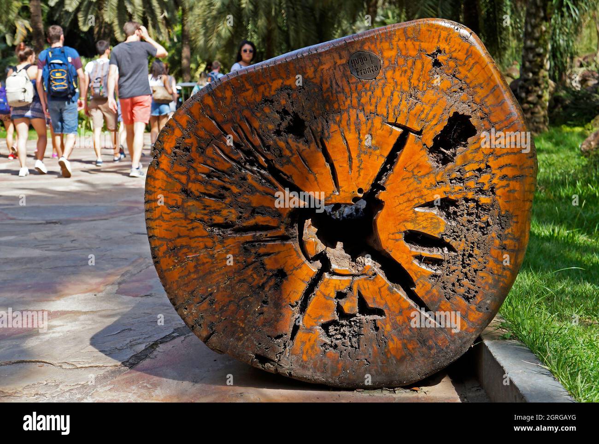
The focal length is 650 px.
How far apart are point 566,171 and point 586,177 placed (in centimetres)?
58

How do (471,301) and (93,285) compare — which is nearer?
(471,301)

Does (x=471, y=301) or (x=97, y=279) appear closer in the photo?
(x=471, y=301)

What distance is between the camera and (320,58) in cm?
224

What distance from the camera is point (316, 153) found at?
7.55 feet

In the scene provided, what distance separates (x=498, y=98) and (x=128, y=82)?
251 inches

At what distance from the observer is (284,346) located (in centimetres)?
238

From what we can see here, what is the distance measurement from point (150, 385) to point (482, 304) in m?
1.29

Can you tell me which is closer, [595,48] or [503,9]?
[503,9]

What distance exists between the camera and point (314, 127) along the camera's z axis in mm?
2291

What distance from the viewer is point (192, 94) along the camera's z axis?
248cm

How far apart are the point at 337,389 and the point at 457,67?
4.14 ft

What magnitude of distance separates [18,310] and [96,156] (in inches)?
268

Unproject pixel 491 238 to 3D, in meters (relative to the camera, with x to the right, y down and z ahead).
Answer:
(0.69, 0.06, 2.32)

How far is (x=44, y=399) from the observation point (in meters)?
2.36

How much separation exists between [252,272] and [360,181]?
0.51 metres

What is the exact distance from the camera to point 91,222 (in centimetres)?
552

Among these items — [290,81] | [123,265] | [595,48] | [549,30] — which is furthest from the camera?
[595,48]

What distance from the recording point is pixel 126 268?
4.14 metres

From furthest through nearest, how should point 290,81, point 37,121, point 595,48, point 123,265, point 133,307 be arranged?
point 595,48 → point 37,121 → point 123,265 → point 133,307 → point 290,81

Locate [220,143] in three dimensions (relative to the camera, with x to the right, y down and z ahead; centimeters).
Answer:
(-28, -28, 231)

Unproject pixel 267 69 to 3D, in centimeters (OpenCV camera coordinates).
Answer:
(-11, -53, 224)

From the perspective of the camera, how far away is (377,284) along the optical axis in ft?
7.70
